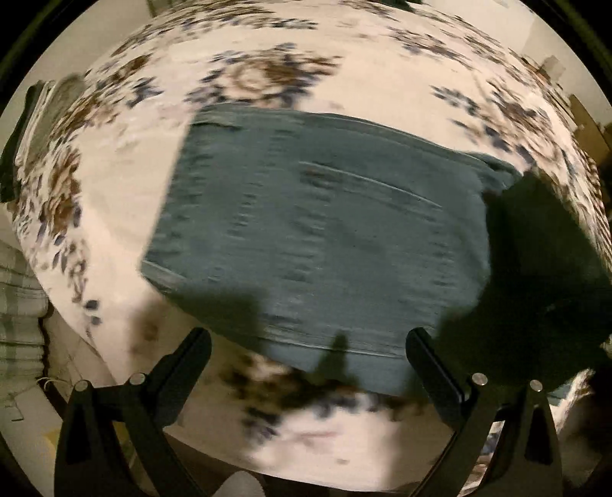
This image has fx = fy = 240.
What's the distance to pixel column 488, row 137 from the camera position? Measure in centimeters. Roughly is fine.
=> approx. 20 centimeters
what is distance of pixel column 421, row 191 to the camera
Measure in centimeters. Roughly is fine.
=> approx. 17 centimeters
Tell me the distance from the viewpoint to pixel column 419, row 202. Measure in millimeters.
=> approx. 170 millimeters
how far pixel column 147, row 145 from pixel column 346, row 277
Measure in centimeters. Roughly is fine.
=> approx. 30 centimeters
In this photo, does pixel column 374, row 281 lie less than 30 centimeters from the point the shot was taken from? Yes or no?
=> yes
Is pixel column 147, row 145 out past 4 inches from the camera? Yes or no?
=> yes
